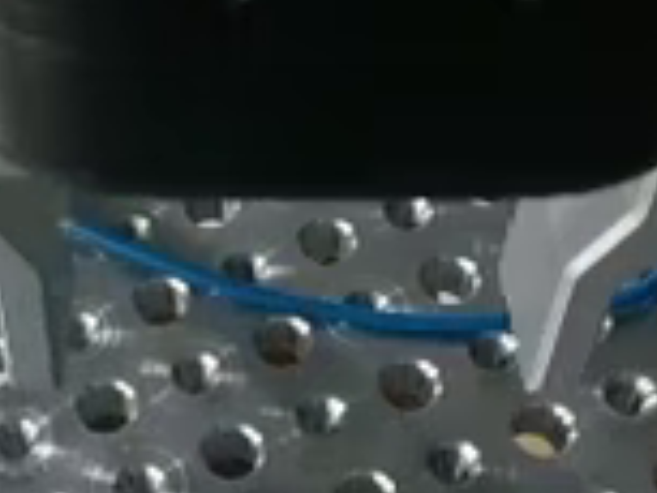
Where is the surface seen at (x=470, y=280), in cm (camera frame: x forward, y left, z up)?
(20.5, -2.2, -0.5)

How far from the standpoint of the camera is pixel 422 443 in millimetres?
188

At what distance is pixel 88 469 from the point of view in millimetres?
183

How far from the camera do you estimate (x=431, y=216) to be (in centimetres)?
21.1

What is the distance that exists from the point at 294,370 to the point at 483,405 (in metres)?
0.03

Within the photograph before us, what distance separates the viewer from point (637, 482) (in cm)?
18.6

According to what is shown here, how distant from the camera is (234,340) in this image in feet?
0.65

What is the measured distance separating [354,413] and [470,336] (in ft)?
0.07

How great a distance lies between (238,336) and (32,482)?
38 millimetres

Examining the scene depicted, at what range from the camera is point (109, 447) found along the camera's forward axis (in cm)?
18.6

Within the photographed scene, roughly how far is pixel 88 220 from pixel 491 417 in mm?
70

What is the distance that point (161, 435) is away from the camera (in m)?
0.19

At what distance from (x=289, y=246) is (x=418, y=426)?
0.04 meters

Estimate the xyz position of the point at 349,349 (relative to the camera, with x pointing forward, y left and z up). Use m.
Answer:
(0.196, -0.003, -0.015)

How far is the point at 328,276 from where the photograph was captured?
0.668ft

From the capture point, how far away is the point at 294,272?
20.4cm

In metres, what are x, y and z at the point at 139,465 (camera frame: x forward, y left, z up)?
(0.184, 0.027, -0.031)
